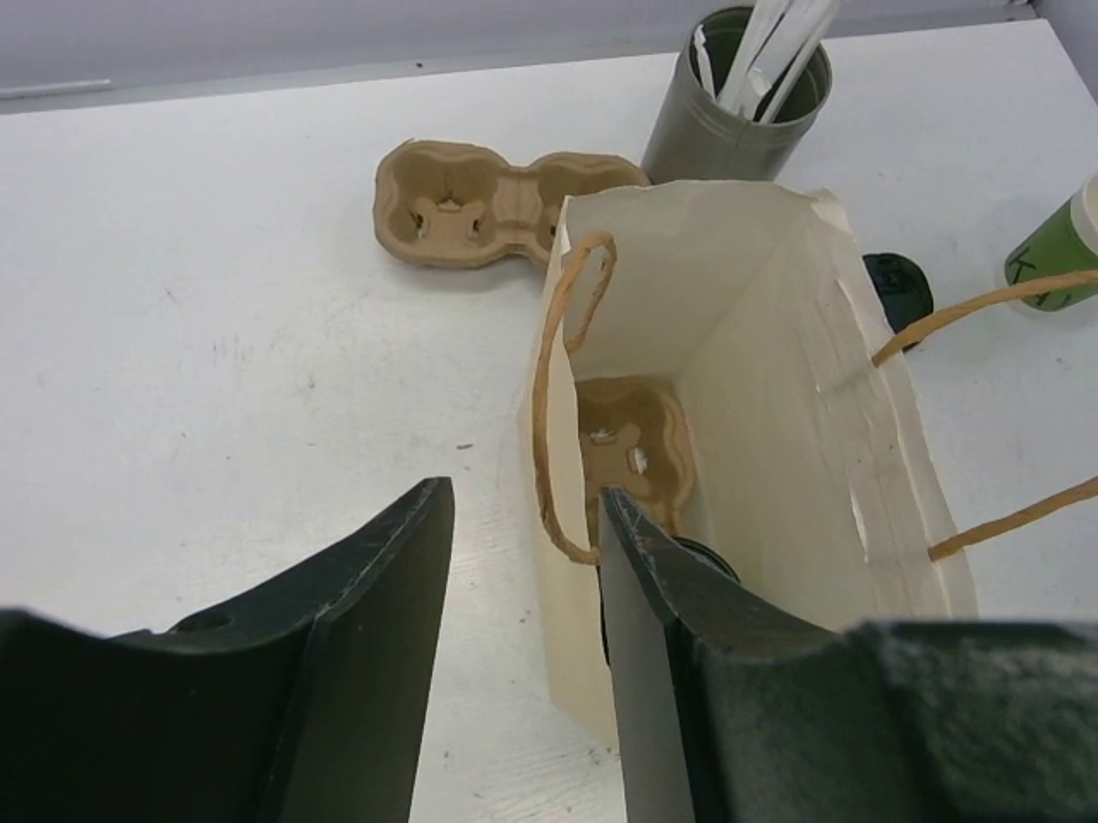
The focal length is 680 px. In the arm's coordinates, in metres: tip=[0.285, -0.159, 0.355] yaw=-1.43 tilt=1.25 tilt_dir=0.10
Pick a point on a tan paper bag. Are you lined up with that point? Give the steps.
Tan paper bag: pixel (755, 360)
Spot straight below the gripper: (480, 616)
Gap right in the image: about 0.137 m
Gap up in the image: about 0.122 m
Image right, in the arm's axes = (cos(yaw), sin(yaw)) = (cos(-1.43), sin(-1.43)) = (0.140, -0.990)
Image up, in the arm's axes = (-sin(yaw), cos(yaw)) = (0.990, 0.140)
Move = gap right * image right + gap up * image up = 0.137 * (0.140, -0.990) + 0.122 * (0.990, 0.140) = (0.140, -0.119) m
New position = tip + move = (0.285, -0.159) + (0.140, -0.119) = (0.425, -0.278) m
Distance to move = sqrt(0.140^2 + (-0.119)^2) = 0.184 m
Lined up (within 0.02 m)? 0.184 >= 0.02, so no
